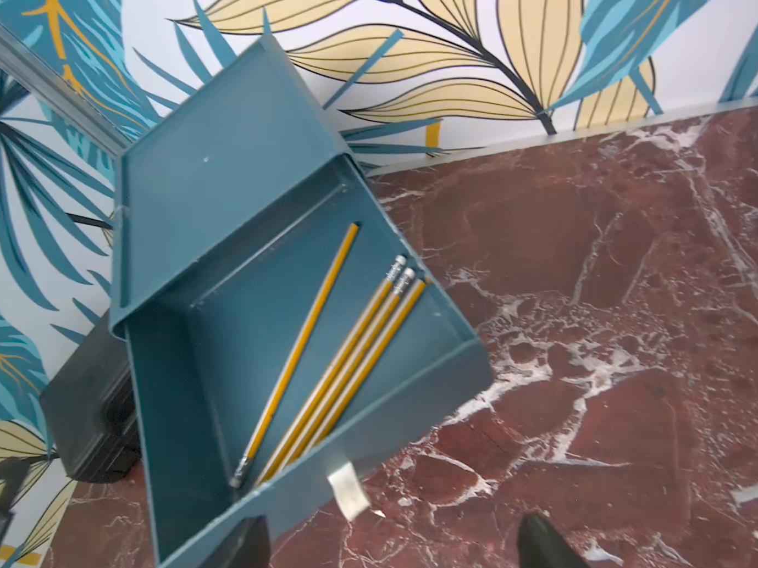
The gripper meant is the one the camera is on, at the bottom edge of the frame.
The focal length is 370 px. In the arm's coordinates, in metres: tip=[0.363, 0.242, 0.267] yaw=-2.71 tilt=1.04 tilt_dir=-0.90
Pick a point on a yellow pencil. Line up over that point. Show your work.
Yellow pencil: at (353, 229)
Spot straight below the gripper: (508, 551)
Offset right in the image ≈ -0.065 m
Offset up in the image ≈ 0.195 m
Image right, in the arm's axes = (cos(yaw), sin(yaw)) = (cos(-2.71), sin(-2.71)) = (-0.908, -0.418)
Image up, in the arm's axes = (-sin(yaw), cos(yaw)) = (0.418, -0.908)
Move = offset right × image right + offset up × image up = -0.065 × (-0.908, -0.418) + 0.195 × (0.418, -0.908) = (0.141, -0.150) m
Goal = tip + move = (0.363, 0.242) + (0.141, -0.150) = (0.504, 0.092) m
Distance to move = √(0.141² + (-0.150)²) = 0.206 m
Lined up already (within 0.02 m)? 0.206 ≥ 0.02, so no
